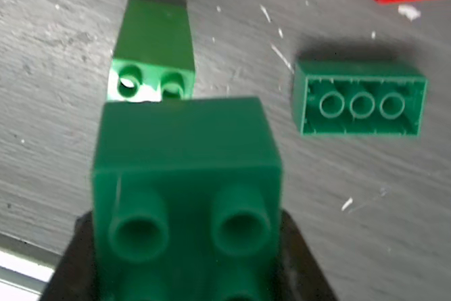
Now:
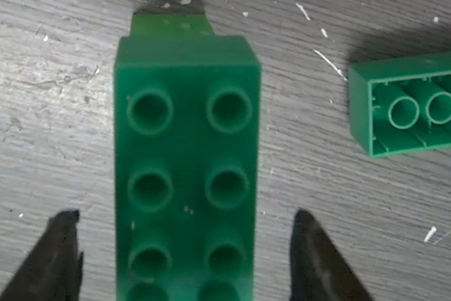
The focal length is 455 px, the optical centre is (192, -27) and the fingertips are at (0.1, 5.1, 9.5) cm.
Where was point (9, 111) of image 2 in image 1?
[22, 59]
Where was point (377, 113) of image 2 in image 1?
[310, 102]
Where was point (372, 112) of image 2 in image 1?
[306, 101]
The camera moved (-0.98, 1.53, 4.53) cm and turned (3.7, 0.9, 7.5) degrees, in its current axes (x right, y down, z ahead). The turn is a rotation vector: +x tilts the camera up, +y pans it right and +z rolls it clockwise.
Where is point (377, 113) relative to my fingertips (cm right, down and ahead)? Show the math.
In image 1: (310, 102)
Lens distortion: small
With the camera's turn undone = (310, 102) rotated by (-3.7, -0.9, -7.5) degrees = (323, 117)
Disparity in x = 323 − 377 = -54 px
Pixels from centre = 323 − 192 = 131 px
Depth = (focal length × move right − pixels from centre × move ahead) ÷ disparity = (455 × (-0.98) − 131 × 4.53) ÷ (-54) = (-445.9 − 593.43) ÷ (-54) = -1039.33 ÷ (-54) = 19.2 cm
Right of the camera ≈ 7.9 cm
Down from the camera ≈ 5.6 cm
Offset = (right, down, depth) − fingertips = (7.9, 5.6, 19.2) − (0.1, 5.1, 9.5) = (7.8, 0.5, 9.7) cm
Between the fingers? no
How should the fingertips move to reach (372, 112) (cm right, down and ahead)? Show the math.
In image 1: (306, 101)
Lens distortion: small
With the camera's turn undone = (306, 101) rotated by (-3.7, -0.9, -7.5) degrees = (318, 117)
Disparity in x = 318 − 372 = -54 px
Pixels from centre = 318 − 192 = 126 px
Depth = (focal length × move right − pixels from centre × move ahead) ÷ disparity = (455 × (-0.98) − 126 × 4.53) ÷ (-54) = (-445.9 − 570.78) ÷ (-54) = -1016.68 ÷ (-54) = 18.8 cm
Right of the camera ≈ 7.5 cm
Down from the camera ≈ 5.4 cm
Offset = (right, down, depth) − fingertips = (7.5, 5.4, 18.8) − (0.1, 5.1, 9.5) = (7.4, 0.3, 9.3) cm
Between the fingers? no
